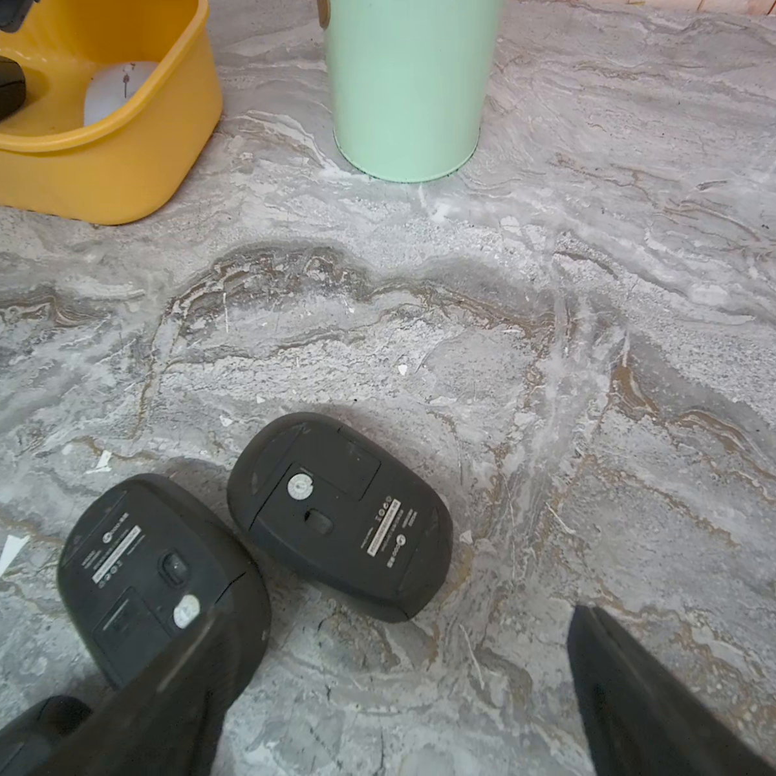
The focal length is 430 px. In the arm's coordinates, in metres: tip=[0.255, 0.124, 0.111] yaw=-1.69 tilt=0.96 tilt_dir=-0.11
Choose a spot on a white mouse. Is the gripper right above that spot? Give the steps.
White mouse: pixel (118, 82)
Spot straight below the gripper: (409, 632)
Offset right in the picture ≈ -0.202 m
Offset up in the picture ≈ 0.310 m
Picture right, in the arm's axes = (cos(yaw), sin(yaw)) = (cos(-1.69), sin(-1.69)) = (-0.119, -0.993)
Picture up, in the arm's axes = (-sin(yaw), cos(yaw)) = (0.993, -0.119)
Move = offset right * picture right + offset up * picture up = -0.202 * (-0.119, -0.993) + 0.310 * (0.993, -0.119) = (0.332, 0.164) m
New position = tip + move = (0.255, 0.124) + (0.332, 0.164) = (0.587, 0.288) m
Length of the move = sqrt(0.332^2 + 0.164^2) = 0.370 m
Lined up (within 0.02 m)? 0.370 >= 0.02, so no
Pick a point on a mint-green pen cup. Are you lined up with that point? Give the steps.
Mint-green pen cup: pixel (411, 52)
Spot straight below the gripper: (409, 632)
Offset right in the picture ≈ 0.000 m
Offset up in the picture ≈ 0.260 m
Picture right, in the arm's axes = (cos(yaw), sin(yaw)) = (cos(-1.69), sin(-1.69)) = (-0.119, -0.993)
Picture up, in the arm's axes = (-sin(yaw), cos(yaw)) = (0.993, -0.119)
Move = offset right * picture right + offset up * picture up = 0.000 * (-0.119, -0.993) + 0.260 * (0.993, -0.119) = (0.258, -0.031) m
New position = tip + move = (0.255, 0.124) + (0.258, -0.031) = (0.513, 0.093) m
Length of the move = sqrt(0.258^2 + (-0.031)^2) = 0.260 m
Lined up (within 0.02 m)? 0.260 >= 0.02, so no
